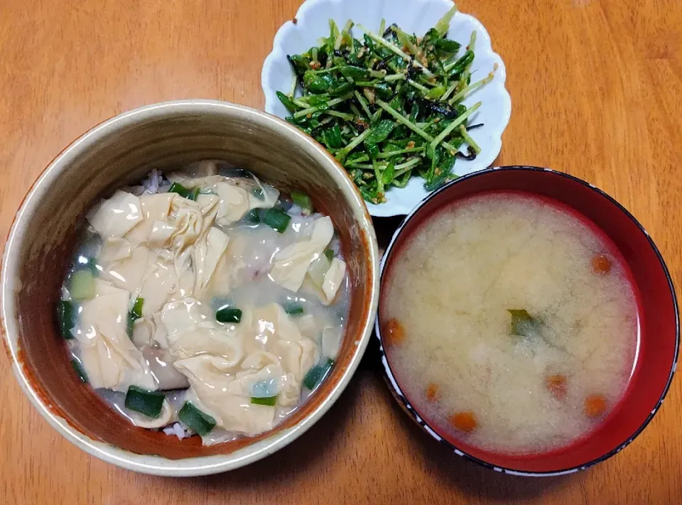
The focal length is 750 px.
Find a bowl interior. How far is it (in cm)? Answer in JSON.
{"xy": [648, 310], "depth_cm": 31.1}
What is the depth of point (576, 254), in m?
0.319
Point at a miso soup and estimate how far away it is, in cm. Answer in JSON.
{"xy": [511, 322], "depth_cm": 31.2}
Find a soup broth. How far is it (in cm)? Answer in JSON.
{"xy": [206, 302], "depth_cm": 29.5}
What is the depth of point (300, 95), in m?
0.356
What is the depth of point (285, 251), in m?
0.305
